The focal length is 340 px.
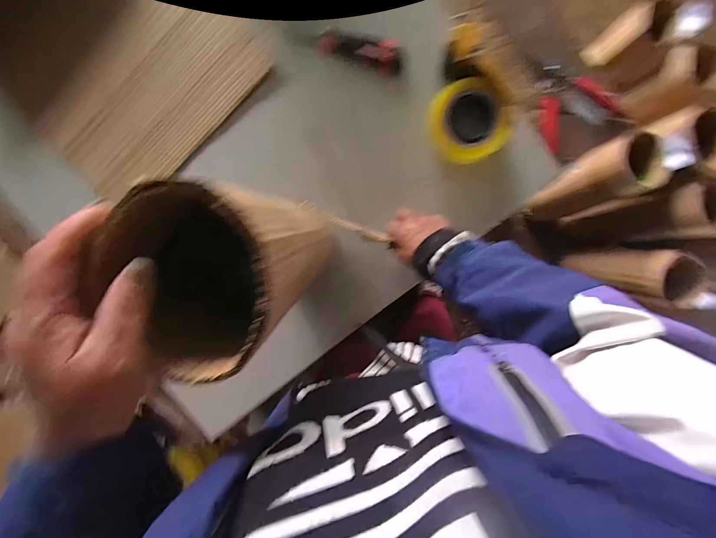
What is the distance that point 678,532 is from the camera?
0.116 metres

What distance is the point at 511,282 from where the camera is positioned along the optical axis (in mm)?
375

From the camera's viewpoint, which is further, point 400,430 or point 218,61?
point 218,61

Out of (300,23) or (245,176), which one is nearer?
(300,23)

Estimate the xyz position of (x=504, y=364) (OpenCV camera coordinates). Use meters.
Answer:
(0.102, 0.067, 0.241)

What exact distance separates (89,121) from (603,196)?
1147 millimetres

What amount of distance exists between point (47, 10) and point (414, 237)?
0.827 m

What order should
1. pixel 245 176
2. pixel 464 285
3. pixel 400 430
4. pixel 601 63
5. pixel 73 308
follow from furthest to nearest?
pixel 601 63
pixel 245 176
pixel 464 285
pixel 400 430
pixel 73 308

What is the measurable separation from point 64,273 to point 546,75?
0.685m

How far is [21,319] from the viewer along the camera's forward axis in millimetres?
172

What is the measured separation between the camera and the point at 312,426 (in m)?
0.246

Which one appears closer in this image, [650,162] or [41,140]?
[41,140]

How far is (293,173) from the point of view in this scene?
2.081ft

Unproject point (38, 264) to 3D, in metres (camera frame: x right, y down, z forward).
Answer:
(-0.164, -0.003, 0.176)

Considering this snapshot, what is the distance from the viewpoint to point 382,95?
578 mm

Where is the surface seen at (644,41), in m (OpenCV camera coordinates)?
(0.709, -0.562, 0.851)

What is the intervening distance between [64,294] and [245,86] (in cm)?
52.9

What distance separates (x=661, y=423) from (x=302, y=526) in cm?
19.7

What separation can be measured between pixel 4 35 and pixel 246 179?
507mm

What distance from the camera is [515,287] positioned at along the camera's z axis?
368 millimetres

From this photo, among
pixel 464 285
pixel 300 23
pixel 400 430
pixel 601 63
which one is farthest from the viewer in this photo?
pixel 601 63

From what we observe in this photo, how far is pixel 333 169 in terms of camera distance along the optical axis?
2.039 feet

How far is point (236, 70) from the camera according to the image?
23.26 inches
